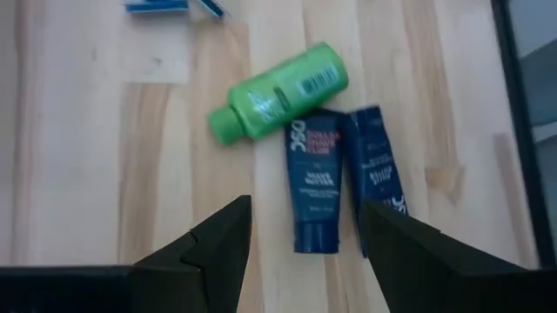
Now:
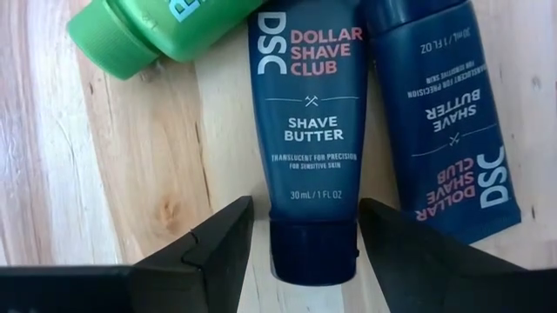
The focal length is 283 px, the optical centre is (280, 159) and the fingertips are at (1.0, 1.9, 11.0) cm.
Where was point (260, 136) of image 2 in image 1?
[291, 181]
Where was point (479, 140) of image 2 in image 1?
[393, 191]
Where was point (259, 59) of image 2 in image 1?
[292, 143]
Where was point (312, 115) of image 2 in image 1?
[317, 171]
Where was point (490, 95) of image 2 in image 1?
[395, 170]
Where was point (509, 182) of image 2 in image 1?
[407, 213]
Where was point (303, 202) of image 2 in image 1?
[313, 213]
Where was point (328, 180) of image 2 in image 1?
[326, 202]
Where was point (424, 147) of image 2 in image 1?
[367, 190]
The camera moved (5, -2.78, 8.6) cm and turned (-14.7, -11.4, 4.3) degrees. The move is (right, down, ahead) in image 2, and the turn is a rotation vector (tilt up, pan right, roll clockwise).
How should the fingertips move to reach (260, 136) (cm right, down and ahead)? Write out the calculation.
Same point in image 1: (291, 181)
Lens distortion: small
Without the rotation = (291, 181) rotated by (14.7, 11.4, -4.3) degrees = (348, 104)
Shift in x = 348 - 260 = 88 px
Pixels from centre = 348 - 280 = 68 px
Depth = (focal length × move right - pixels from centre × move ahead) / shift = (283 × 5 - 68 × 8.6) / 88 = (1415 - 584.8) / 88 = 830.2 / 88 = 9.4 cm
Right of the camera = (x - centre x) × depth / focal length = (260 - 280) × 9.4 / 283 = -0.7 cm
Down from the camera = (y - centre y) × depth / focal length = (136 - 159) × 9.4 / 283 = -0.8 cm
Offset = (right, down, depth) - fingertips = (-0.7, -0.8, 9.4) - (1.0, 1.9, 11.0) = (-1.7, -2.7, -1.6) cm
Would closing now pinch that exact spot? no
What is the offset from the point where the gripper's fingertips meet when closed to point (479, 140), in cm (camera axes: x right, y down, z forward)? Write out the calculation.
Same point in image 1: (393, 191)
Lens distortion: small
Without the rotation = (393, 191) rotated by (14.7, 11.4, -4.3) degrees = (466, 105)
Shift in y = 105 - 140 = -35 px
Pixels from centre = 105 - 159 = -54 px
Depth = (focal length × move down - pixels from centre × move ahead) / shift = (283 × (-2.78) - (-54) × 8.6) / (-35) = (-786.74 - (-464.4)) / (-35) = -322.34 / (-35) = 9.2 cm
Right of the camera = (x - centre x) × depth / focal length = (479 - 280) × 9.2 / 283 = 6.5 cm
Down from the camera = (y - centre y) × depth / focal length = (140 - 159) × 9.2 / 283 = -0.6 cm
Offset = (right, down, depth) - fingertips = (6.5, -0.6, 9.2) - (1.0, 1.9, 11.0) = (5.5, -2.5, -1.8) cm
Would closing now pinch that exact spot? no
